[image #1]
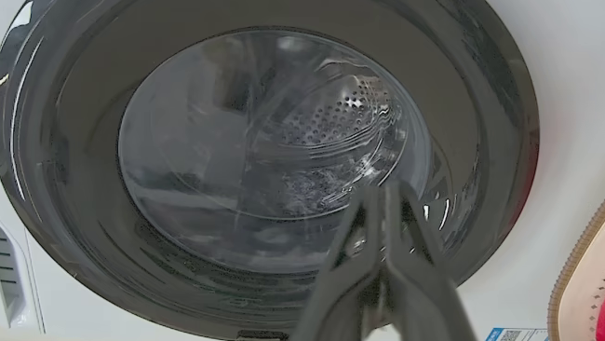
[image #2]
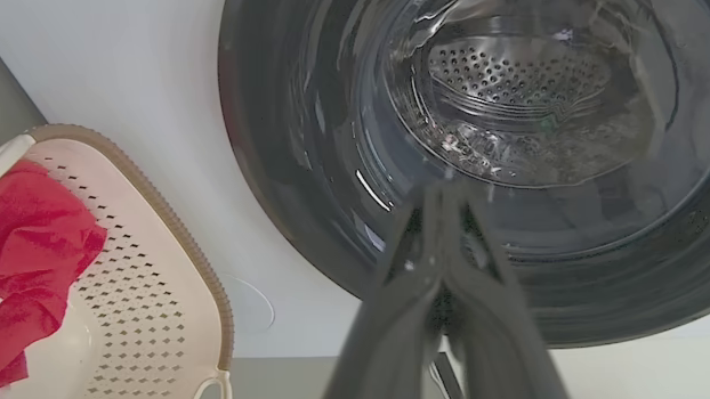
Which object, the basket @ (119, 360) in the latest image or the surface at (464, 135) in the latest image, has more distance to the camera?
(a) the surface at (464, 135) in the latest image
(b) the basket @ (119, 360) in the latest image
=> b
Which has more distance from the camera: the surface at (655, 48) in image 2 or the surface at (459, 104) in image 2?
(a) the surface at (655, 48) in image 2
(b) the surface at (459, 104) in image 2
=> b
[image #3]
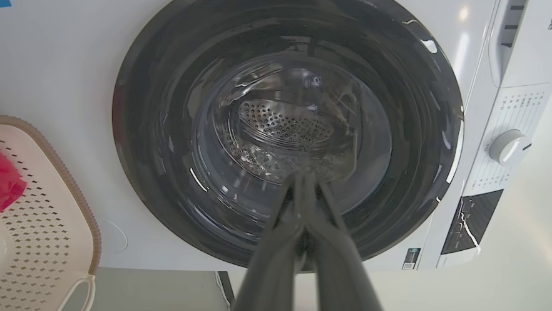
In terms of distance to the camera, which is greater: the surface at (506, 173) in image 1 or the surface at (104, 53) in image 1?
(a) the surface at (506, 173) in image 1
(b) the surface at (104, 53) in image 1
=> a
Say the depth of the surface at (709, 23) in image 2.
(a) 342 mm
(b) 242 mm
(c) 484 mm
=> a
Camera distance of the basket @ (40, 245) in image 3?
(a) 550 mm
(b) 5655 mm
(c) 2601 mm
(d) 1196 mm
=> a
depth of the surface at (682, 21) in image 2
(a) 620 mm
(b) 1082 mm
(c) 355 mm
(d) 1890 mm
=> c
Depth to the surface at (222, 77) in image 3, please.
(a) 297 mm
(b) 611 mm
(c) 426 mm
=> c
